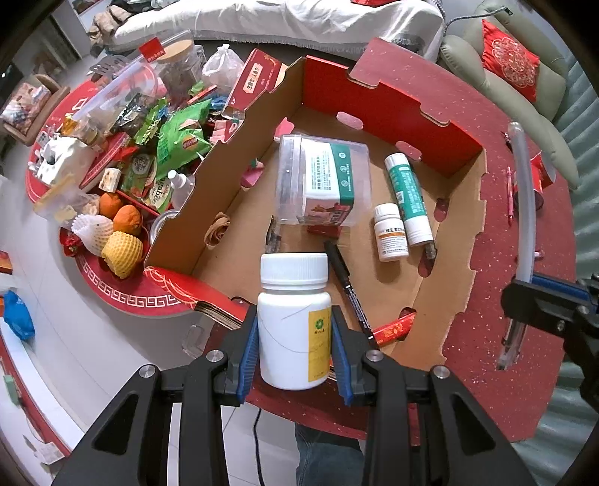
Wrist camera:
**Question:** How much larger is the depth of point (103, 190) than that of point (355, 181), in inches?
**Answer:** 9

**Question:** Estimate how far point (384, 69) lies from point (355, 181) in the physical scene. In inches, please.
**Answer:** 14

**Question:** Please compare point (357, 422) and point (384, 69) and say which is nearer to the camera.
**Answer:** point (357, 422)

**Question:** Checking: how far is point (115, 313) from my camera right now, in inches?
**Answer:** 30

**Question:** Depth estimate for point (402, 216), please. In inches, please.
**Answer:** 9

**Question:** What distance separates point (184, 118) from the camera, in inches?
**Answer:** 14

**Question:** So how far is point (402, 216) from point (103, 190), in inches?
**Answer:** 25

